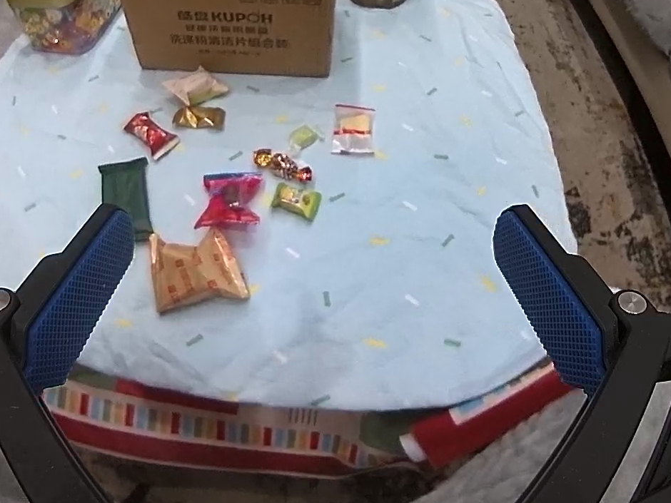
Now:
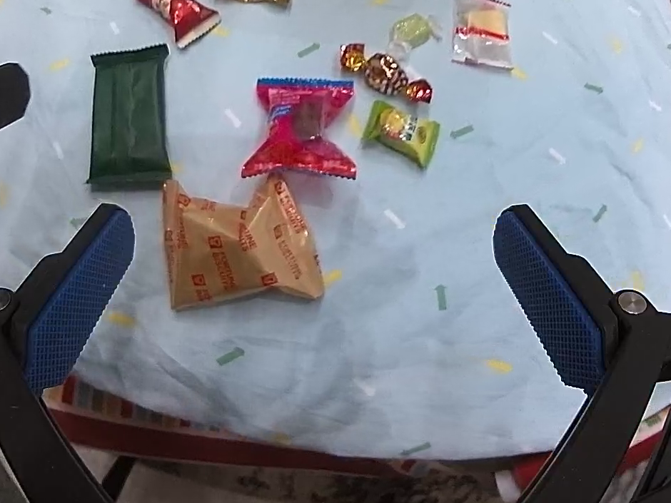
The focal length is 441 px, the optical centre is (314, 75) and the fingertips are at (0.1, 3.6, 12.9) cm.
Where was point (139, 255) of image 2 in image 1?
[136, 279]
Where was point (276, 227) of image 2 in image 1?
[215, 254]
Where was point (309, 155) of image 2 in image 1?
[233, 215]
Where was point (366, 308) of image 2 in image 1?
[278, 307]
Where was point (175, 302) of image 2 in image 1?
[159, 307]
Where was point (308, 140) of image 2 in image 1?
[232, 207]
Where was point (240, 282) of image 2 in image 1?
[196, 287]
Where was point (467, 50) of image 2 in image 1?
[341, 144]
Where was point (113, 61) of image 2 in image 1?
[112, 169]
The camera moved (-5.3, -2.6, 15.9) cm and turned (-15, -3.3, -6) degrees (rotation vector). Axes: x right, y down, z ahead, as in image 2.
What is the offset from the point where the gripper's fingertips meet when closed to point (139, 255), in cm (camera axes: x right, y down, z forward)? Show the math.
Same point in image 1: (136, 279)
Lens distortion: too large to triangulate
Depth ≈ 21.5 cm
Right of the camera ≈ -9.7 cm
Down from the camera ≈ 9.9 cm
From the fingertips = (right, down, depth) - fingertips = (-9.7, 9.9, 21.5) - (0.1, 3.6, 12.9) = (-9.8, 6.3, 8.6) cm
Between the fingers? no
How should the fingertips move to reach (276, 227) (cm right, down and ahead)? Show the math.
Same point in image 1: (215, 254)
Lens distortion: too large to triangulate
Depth ≈ 20.1 cm
Right of the camera ≈ -1.8 cm
Down from the camera ≈ 7.2 cm
From the fingertips = (right, down, depth) - fingertips = (-1.8, 7.2, 20.1) - (0.1, 3.6, 12.9) = (-1.9, 3.6, 7.2) cm
Between the fingers? no
